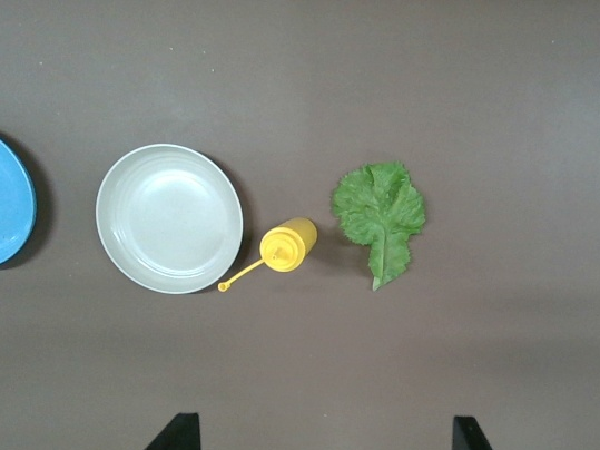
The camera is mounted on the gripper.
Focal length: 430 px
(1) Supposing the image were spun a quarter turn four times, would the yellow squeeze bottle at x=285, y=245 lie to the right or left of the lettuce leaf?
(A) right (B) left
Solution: B
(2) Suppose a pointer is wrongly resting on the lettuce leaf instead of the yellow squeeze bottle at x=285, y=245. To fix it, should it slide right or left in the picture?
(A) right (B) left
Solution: B
